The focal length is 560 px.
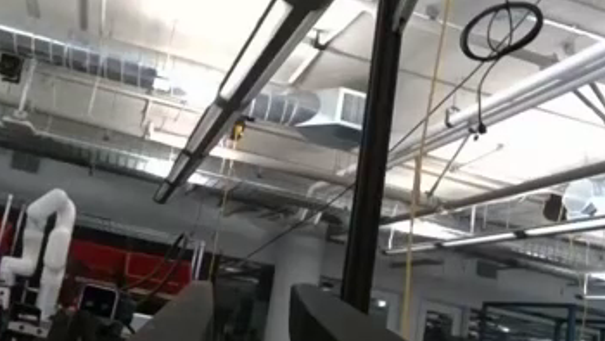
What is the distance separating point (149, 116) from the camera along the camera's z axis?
3961mm

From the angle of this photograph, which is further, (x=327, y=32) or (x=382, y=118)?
(x=327, y=32)

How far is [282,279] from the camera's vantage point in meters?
4.62

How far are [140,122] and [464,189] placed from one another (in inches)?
91.44

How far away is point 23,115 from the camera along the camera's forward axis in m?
3.76

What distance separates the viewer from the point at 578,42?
8.819 feet

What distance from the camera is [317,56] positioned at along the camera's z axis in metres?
3.09

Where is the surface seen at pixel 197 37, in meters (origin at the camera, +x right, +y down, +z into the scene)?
(-0.581, -0.729, 3.088)

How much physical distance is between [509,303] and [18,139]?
392.9 centimetres

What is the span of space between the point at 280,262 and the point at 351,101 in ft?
6.29

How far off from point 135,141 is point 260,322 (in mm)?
1731

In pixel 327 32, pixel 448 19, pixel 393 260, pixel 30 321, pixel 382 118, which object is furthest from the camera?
pixel 393 260

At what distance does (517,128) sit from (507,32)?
4.035 feet

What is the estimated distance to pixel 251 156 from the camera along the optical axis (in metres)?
4.04

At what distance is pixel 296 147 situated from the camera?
407.0cm

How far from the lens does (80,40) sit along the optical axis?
10.032ft

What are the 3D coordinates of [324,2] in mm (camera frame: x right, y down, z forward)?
(56, -500, 1756)

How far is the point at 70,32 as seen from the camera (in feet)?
10.06

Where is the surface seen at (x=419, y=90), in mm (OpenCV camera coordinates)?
(598, -413, 3142)

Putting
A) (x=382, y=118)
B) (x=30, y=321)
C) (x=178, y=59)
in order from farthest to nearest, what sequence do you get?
(x=178, y=59)
(x=30, y=321)
(x=382, y=118)

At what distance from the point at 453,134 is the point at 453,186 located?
1284mm

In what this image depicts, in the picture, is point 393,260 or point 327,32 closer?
point 327,32

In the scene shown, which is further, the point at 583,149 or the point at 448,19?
the point at 583,149
